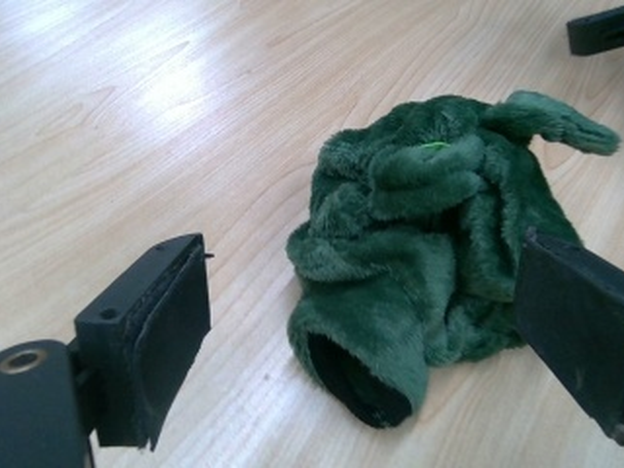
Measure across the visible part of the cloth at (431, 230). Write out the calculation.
Physical size: about 13.7 cm
Edge pixels: (337, 397), (505, 100)
Size in the image = sqrt((505 - 337)^2 + (397 - 100)^2) = 341 px
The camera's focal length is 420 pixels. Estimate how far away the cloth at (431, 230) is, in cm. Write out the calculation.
Distance = focal length * physical size / size in the image = 420 * 13.7 / 341 = 16.9 cm
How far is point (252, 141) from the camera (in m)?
0.271
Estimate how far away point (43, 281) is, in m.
0.211
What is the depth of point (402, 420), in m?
0.166
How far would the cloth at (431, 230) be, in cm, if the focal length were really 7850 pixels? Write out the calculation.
Distance = focal length * physical size / size in the image = 7850 * 13.7 / 341 = 315.4 cm
